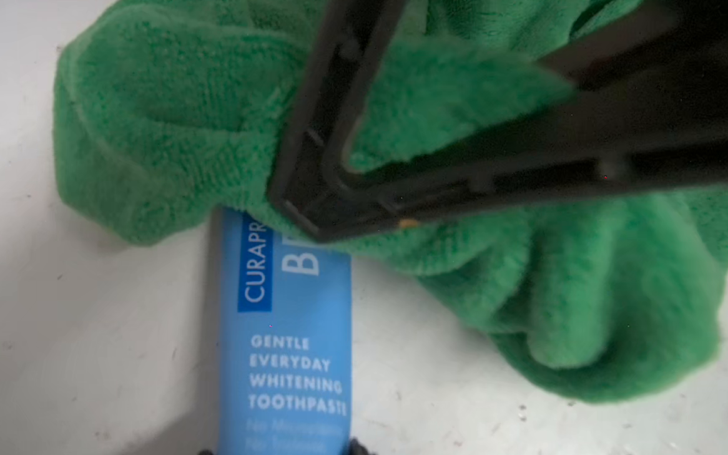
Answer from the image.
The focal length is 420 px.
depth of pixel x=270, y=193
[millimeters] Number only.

72

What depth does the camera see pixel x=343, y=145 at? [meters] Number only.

0.064

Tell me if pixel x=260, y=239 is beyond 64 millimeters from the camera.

yes

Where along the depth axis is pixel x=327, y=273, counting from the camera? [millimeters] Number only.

95

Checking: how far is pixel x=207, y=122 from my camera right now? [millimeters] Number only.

71

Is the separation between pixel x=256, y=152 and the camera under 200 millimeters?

yes

